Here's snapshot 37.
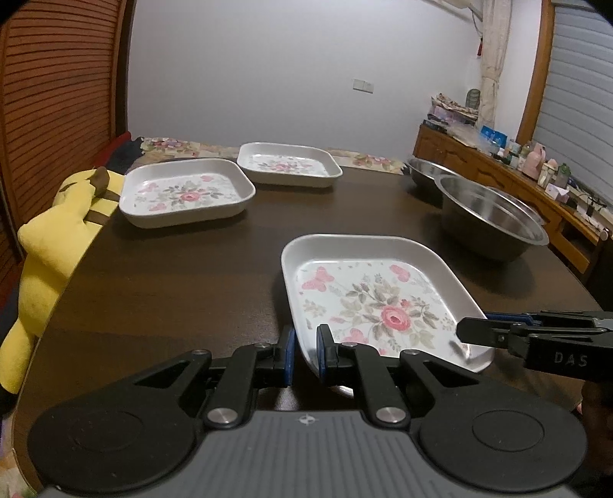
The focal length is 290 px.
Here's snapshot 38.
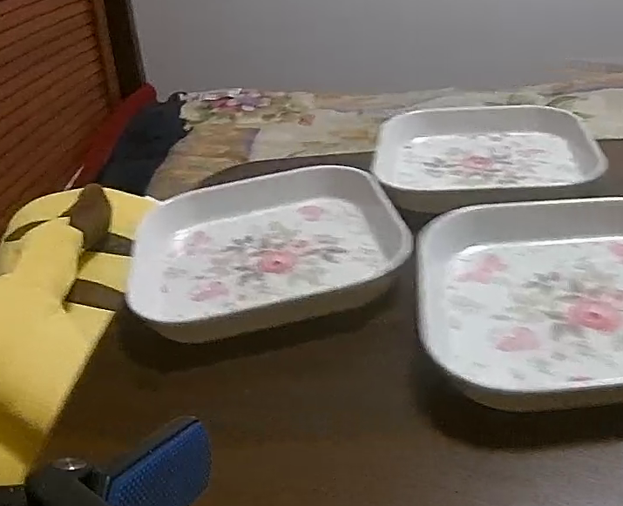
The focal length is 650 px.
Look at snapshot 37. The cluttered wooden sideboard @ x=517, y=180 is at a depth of 123.9 centimetres.
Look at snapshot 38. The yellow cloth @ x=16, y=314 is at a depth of 48.2 centimetres.
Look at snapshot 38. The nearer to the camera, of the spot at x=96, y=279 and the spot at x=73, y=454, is the spot at x=73, y=454.
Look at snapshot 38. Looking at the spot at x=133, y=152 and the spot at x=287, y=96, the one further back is the spot at x=287, y=96.
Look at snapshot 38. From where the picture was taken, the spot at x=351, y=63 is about 222.0 centimetres away.
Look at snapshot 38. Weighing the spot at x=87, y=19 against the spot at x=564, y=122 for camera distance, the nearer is the spot at x=564, y=122.
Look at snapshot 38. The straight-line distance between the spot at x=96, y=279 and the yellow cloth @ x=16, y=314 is 11.7 centimetres.
